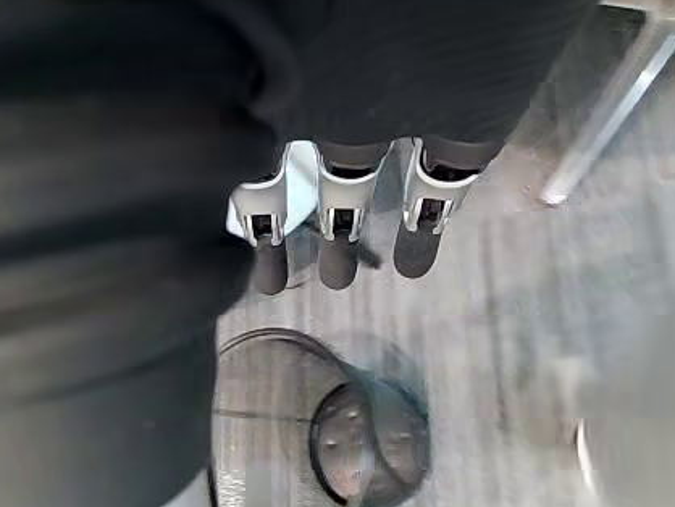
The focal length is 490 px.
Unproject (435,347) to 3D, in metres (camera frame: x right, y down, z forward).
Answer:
(0.126, 0.124, 0.635)

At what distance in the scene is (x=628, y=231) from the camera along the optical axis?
22.36 inches

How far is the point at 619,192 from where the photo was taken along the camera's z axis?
0.585m

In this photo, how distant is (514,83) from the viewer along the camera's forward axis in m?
0.075

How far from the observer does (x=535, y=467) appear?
1.762 feet

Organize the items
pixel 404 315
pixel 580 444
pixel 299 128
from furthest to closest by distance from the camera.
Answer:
pixel 404 315, pixel 580 444, pixel 299 128

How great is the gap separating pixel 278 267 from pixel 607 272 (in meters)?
0.517

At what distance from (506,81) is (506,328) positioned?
567 mm

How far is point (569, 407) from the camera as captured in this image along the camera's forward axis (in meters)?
0.540

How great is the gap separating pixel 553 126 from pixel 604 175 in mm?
91

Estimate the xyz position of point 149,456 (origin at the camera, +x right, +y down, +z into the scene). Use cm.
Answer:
(-2.4, 2.5, 5.7)

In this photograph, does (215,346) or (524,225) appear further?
(524,225)

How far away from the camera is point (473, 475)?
0.564 m

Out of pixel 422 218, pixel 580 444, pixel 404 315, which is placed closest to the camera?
pixel 422 218

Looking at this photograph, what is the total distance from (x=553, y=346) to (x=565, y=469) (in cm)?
13.4

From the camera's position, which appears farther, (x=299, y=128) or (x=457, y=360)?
(x=457, y=360)

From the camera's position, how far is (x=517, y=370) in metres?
0.577

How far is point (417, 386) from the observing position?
63.1cm

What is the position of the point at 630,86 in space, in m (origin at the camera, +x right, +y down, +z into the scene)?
(0.309, -0.175, 0.559)

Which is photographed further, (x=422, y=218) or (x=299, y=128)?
(x=422, y=218)

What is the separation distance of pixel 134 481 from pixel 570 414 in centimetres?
57.6

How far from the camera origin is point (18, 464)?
0.049 meters
